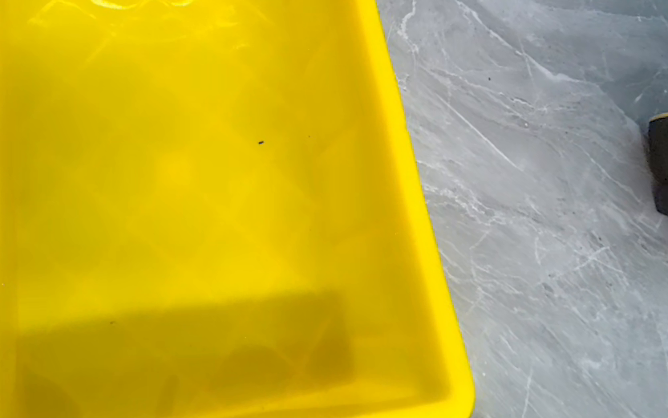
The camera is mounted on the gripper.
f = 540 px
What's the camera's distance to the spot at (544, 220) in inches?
14.6 inches
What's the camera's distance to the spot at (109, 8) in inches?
10.4 inches
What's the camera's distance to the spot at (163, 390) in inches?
9.5 inches
